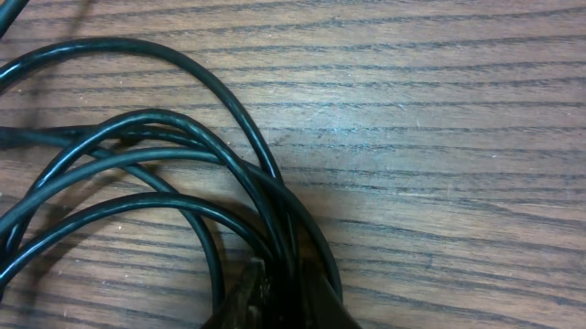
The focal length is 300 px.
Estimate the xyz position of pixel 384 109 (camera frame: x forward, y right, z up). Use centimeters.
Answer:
(10.5, 3.3, 1.9)

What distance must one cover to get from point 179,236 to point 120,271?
2.4cm

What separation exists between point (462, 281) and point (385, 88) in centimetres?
7.1

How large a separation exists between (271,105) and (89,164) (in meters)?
0.062

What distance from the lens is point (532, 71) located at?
105mm

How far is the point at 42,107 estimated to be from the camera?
0.109 meters

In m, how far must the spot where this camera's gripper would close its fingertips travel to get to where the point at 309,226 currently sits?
0.016

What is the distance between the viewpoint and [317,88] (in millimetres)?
107

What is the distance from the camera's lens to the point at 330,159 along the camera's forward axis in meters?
0.104

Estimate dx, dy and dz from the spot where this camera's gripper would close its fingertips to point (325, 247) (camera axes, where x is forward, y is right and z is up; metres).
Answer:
(0.002, 0.012, 0.007)

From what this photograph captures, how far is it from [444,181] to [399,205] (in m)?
0.018

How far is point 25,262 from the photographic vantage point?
0.096 m

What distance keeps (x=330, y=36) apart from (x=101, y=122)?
86 millimetres

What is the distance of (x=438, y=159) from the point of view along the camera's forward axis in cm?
10.3

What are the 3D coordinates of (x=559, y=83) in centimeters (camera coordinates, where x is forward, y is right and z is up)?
(10.5, 9.6, 2.8)

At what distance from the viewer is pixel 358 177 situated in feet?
0.337

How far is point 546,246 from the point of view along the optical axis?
0.098 m

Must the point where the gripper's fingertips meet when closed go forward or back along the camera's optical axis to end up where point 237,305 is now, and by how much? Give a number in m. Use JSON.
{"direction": "back", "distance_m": 0.033}

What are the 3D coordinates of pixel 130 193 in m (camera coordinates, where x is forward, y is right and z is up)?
(0.104, -0.057, -0.011)

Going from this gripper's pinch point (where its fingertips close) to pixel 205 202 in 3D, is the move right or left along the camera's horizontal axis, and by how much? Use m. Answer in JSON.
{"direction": "left", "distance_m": 0.028}

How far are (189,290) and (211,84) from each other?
0.072 metres

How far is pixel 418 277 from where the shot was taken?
0.322ft
